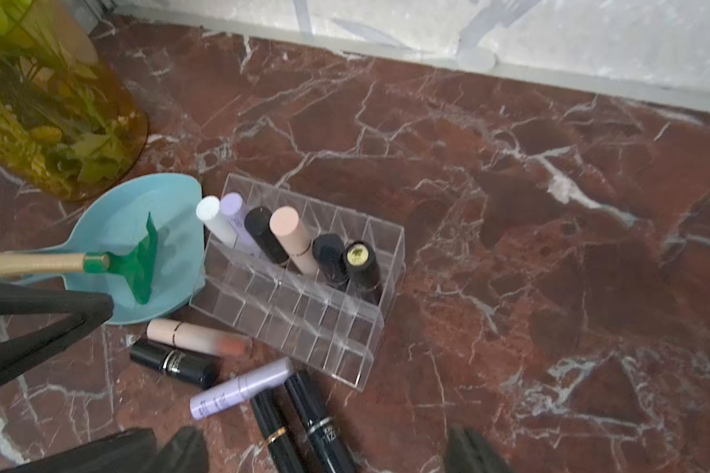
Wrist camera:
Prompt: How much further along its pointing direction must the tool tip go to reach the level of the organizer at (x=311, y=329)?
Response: About 17.6 cm, forward only.

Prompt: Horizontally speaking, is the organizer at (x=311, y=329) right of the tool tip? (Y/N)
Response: N.

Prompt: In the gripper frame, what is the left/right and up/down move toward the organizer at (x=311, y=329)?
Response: Move the gripper 1.2 cm to the left and 11.8 cm down.

